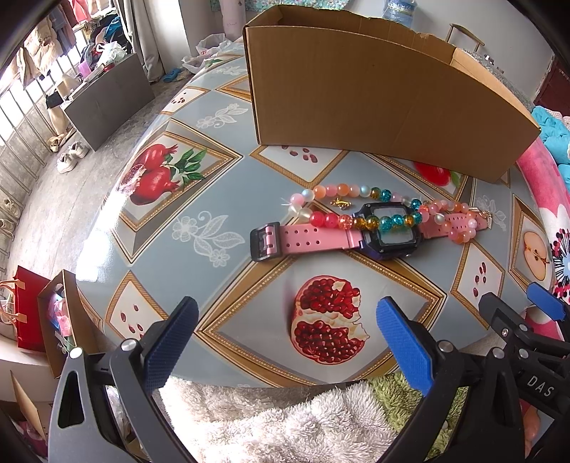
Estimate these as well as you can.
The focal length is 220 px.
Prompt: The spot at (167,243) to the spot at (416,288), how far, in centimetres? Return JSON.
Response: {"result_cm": 18.8}

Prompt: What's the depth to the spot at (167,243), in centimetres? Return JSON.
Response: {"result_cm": 15.0}

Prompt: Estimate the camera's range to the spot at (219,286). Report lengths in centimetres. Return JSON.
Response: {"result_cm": 13.8}

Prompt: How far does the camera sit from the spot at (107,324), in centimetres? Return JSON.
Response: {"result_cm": 12.3}

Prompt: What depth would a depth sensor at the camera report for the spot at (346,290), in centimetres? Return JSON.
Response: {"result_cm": 13.6}

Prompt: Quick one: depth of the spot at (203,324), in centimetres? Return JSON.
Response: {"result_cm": 12.8}

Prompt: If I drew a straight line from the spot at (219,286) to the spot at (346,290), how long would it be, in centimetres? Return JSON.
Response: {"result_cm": 8.3}

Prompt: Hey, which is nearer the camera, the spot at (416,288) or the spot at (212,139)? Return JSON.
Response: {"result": "spot at (416,288)"}

